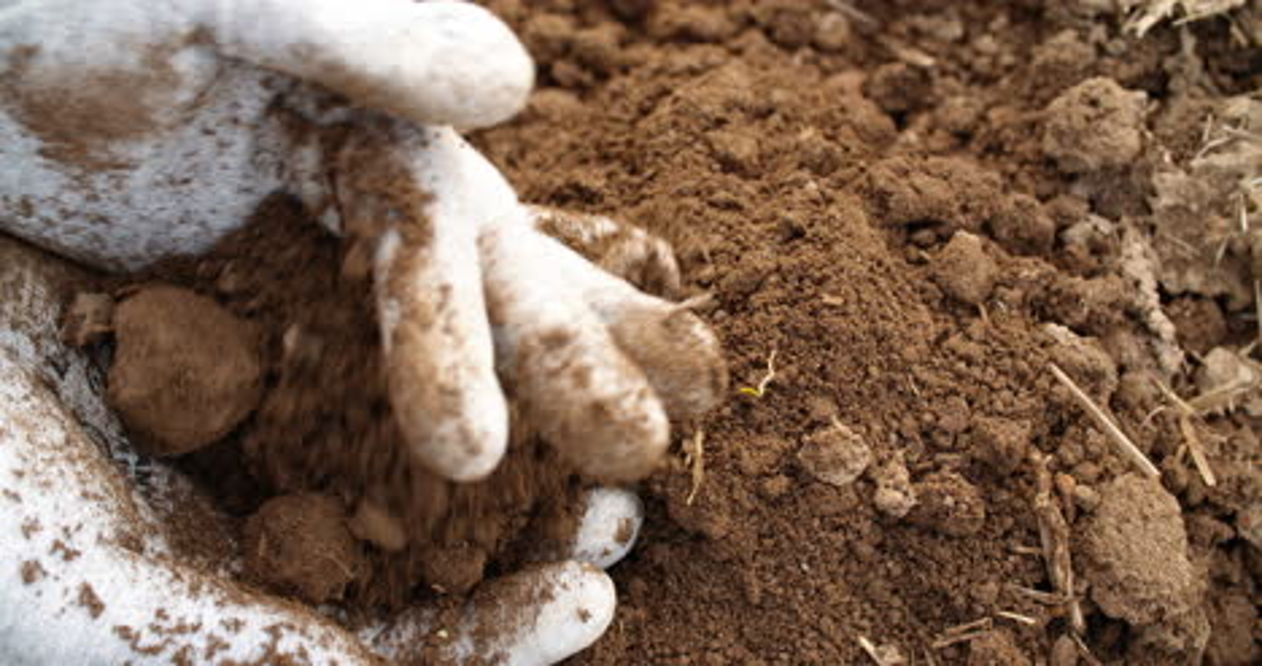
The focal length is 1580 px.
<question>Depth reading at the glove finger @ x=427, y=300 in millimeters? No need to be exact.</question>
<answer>309 mm</answer>
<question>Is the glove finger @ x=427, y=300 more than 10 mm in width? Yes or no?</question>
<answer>yes</answer>
